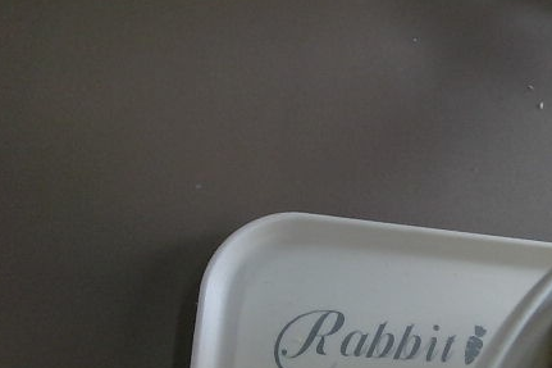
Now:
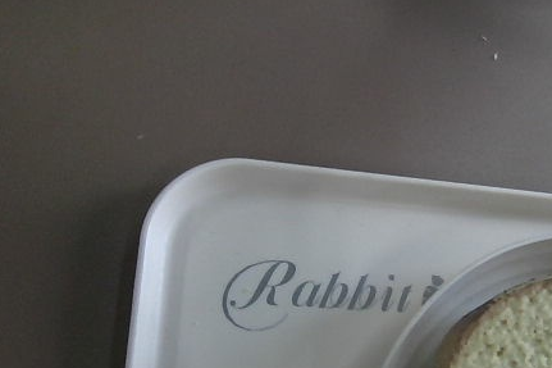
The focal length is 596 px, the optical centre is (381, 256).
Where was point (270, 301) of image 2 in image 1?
[320, 351]
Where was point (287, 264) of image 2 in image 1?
[336, 314]
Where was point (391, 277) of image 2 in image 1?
[435, 327]
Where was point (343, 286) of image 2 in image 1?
[390, 336]
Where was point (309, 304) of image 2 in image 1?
[356, 354]
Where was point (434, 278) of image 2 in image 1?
[477, 329]
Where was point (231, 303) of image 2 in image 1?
[282, 352]
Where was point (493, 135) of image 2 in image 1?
[537, 186]
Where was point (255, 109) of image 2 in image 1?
[309, 159]
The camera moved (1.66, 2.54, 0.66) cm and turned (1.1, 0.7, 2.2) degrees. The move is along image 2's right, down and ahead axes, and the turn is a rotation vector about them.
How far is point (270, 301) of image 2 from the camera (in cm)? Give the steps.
In image 1: (320, 351)
Lens distortion: small
Without the rotation = (320, 351) rotated by (-1.1, -0.7, -2.2) degrees = (316, 365)
Parallax in y = 365 - 301 = 64 px
Pixels from centre = 365 - 256 = 109 px
Depth = (focal length * move down - pixels from centre * move ahead) / parallax = (596 * 2.54 - 109 * 0.66) / 64 = (1513.84 - 71.94) / 64 = 1441.9 / 64 = 22.5 cm
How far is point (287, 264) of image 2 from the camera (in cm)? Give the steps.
In image 1: (336, 314)
Lens distortion: small
Without the rotation = (336, 314) rotated by (-1.1, -0.7, -2.2) degrees = (331, 327)
Parallax in y = 327 - 264 = 63 px
Pixels from centre = 327 - 256 = 71 px
Depth = (focal length * move down - pixels from centre * move ahead) / parallax = (596 * 2.54 - 71 * 0.66) / 63 = (1513.84 - 46.86) / 63 = 1466.98 / 63 = 23.3 cm
